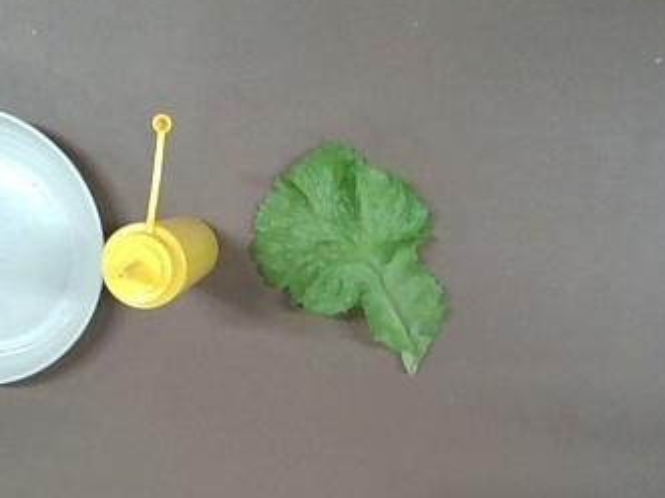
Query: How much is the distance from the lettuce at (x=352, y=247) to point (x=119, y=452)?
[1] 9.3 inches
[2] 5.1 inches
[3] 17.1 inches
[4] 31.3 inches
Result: [1] 9.3 inches
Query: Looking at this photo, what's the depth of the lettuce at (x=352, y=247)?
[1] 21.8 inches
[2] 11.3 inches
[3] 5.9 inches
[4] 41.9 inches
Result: [1] 21.8 inches
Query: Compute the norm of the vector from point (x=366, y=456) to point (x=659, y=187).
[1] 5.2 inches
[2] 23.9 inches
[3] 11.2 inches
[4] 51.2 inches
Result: [3] 11.2 inches
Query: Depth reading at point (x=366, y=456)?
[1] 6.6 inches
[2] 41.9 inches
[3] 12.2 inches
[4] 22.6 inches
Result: [4] 22.6 inches
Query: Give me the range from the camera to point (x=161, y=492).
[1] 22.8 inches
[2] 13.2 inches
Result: [1] 22.8 inches
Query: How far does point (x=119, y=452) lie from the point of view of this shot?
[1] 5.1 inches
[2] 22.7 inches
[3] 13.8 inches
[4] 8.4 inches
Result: [2] 22.7 inches
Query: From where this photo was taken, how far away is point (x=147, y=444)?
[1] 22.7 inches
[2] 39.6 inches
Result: [1] 22.7 inches
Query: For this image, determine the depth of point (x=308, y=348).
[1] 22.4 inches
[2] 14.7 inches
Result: [1] 22.4 inches
